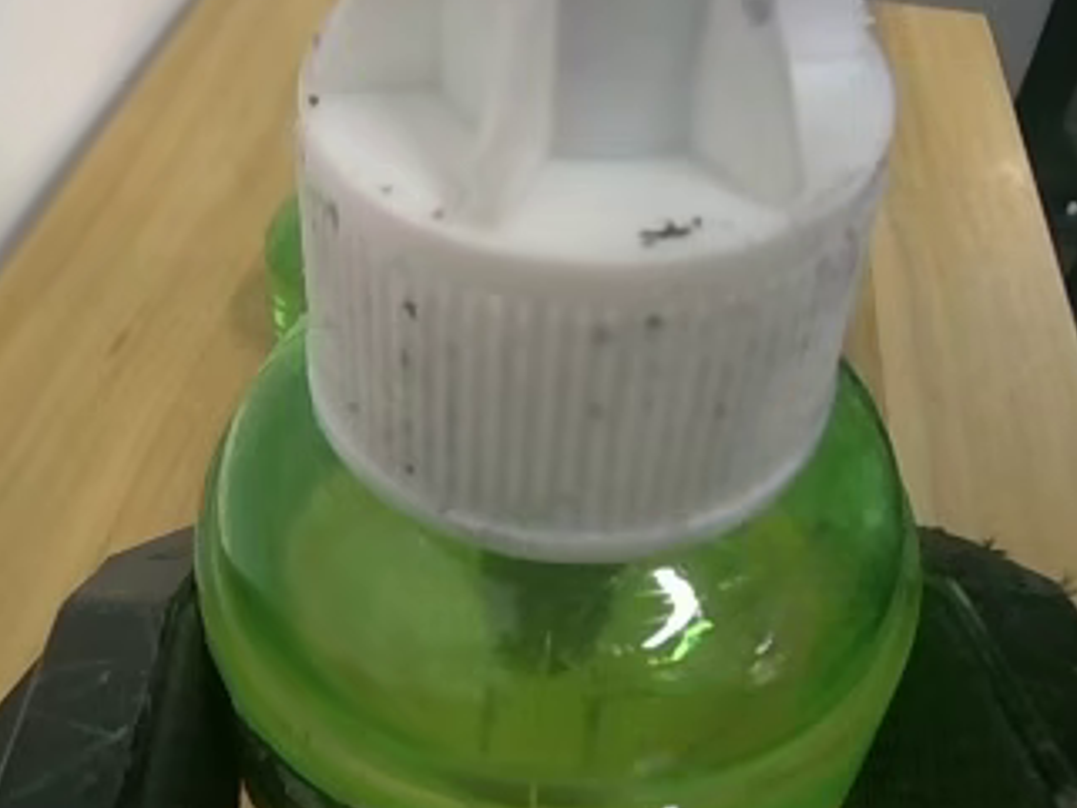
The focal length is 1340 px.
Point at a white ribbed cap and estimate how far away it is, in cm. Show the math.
Pixel: (595, 105)
Endpoints: (303, 105), (890, 105)
Size in the image = 890 − 303 = 587 px
True size ≈ 2.5 cm
Depth = focal length × true size / size in the image = 1340 × 2.5 / 587 = 5.7 cm
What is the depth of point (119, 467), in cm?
31.6
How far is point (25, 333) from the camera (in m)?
0.352
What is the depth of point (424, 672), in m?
0.065
